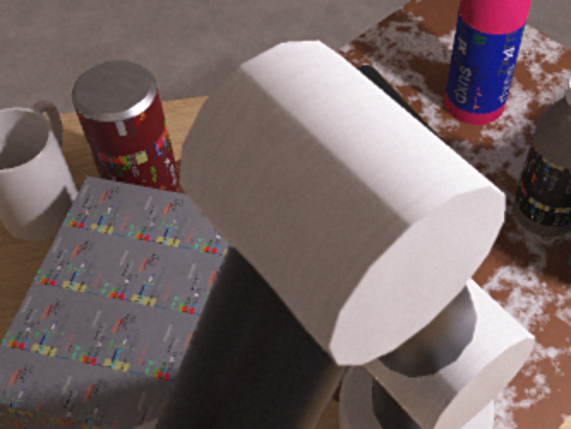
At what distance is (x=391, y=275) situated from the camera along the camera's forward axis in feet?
0.882

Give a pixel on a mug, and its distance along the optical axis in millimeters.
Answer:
(33,184), 664 millimeters

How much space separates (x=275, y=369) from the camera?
310 mm

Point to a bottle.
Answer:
(564, 157)

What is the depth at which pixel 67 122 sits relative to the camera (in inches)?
31.48

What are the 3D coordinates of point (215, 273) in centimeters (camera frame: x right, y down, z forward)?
(-5.2, 4.4, 61.3)

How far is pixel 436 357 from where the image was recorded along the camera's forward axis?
0.421m

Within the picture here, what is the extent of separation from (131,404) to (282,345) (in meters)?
0.279

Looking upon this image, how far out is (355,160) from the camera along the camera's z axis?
27.0cm

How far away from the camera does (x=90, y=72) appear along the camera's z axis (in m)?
0.661

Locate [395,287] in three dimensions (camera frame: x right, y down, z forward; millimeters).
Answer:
(38, 25, 278)

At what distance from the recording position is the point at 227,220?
0.300 metres

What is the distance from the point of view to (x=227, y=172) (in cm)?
29.3
